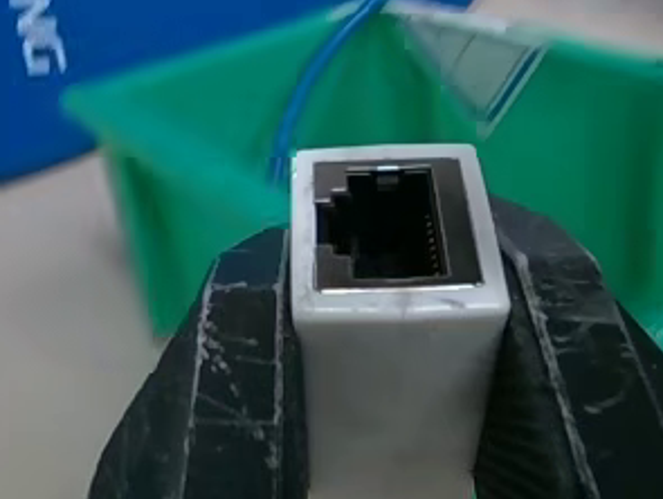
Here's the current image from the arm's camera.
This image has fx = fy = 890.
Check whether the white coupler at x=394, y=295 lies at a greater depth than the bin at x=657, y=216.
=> No
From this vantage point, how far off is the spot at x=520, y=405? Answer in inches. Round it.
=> Around 3 inches.
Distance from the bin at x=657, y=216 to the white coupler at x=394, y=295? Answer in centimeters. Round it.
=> 16 centimeters
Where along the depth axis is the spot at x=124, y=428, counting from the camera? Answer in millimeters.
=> Its depth is about 66 millimeters.
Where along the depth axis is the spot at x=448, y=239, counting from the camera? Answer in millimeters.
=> Its depth is about 78 millimeters.
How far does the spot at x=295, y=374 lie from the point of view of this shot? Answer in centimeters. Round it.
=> The depth is 7 centimeters.
